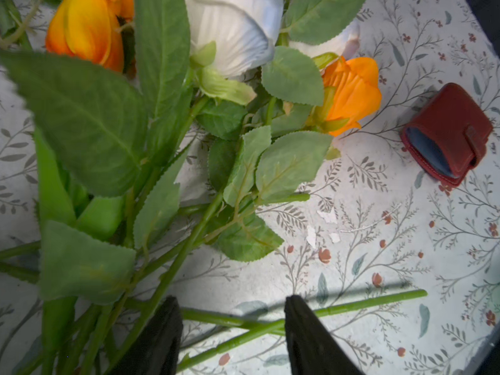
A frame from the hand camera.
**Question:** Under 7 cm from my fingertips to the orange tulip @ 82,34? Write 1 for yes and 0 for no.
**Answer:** 0

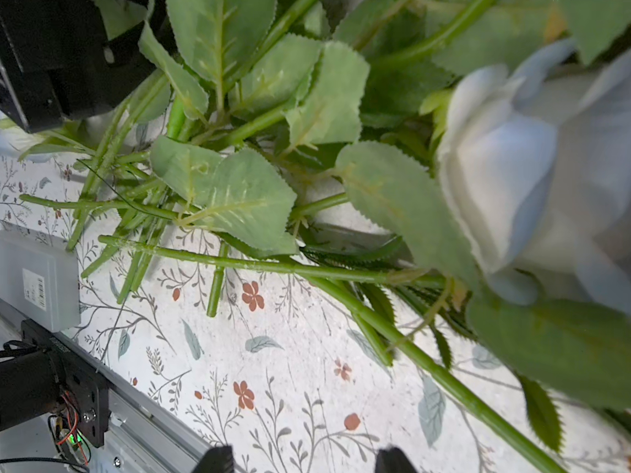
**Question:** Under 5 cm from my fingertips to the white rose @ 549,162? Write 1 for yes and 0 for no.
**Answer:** 0

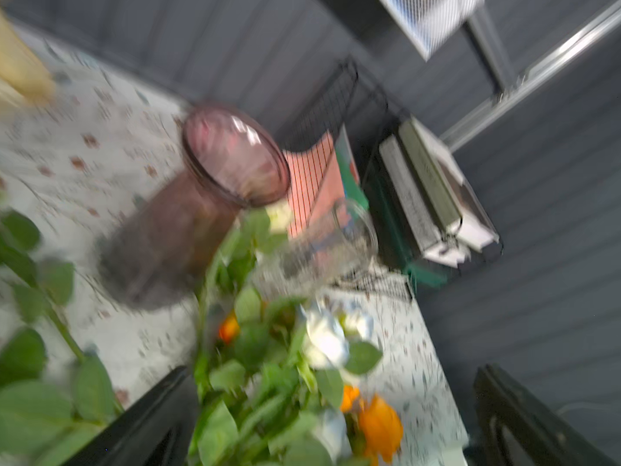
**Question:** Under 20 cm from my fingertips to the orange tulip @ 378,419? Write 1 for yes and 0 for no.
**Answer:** 0

